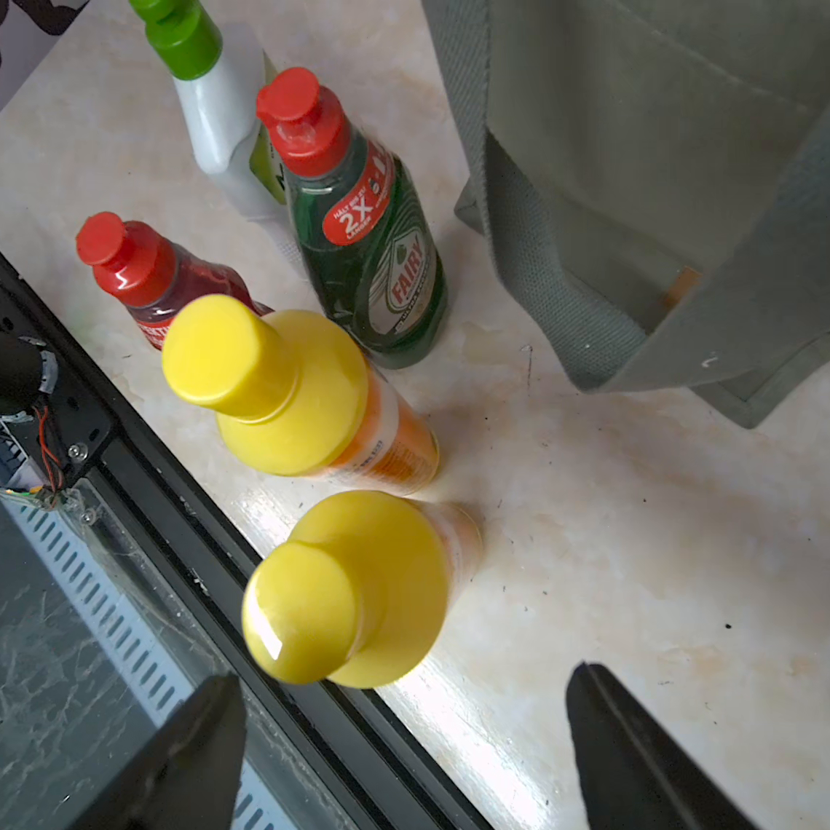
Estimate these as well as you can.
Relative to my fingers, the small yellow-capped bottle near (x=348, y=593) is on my left.
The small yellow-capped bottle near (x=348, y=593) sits 4 inches from the camera.
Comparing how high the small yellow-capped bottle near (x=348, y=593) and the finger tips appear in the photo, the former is higher.
